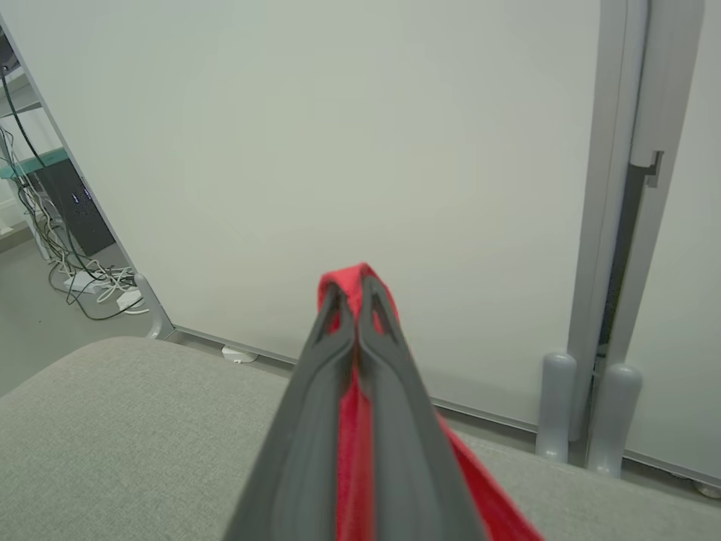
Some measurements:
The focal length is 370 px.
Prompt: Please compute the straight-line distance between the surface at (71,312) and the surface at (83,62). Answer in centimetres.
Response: about 112.6 centimetres

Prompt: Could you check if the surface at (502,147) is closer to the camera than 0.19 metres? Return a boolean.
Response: false

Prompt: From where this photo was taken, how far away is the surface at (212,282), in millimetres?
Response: about 797 millimetres

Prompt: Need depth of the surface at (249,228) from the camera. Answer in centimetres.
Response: about 63.7 centimetres

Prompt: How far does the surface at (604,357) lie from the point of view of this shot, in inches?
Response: about 17.3 inches

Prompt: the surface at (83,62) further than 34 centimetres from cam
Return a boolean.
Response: true

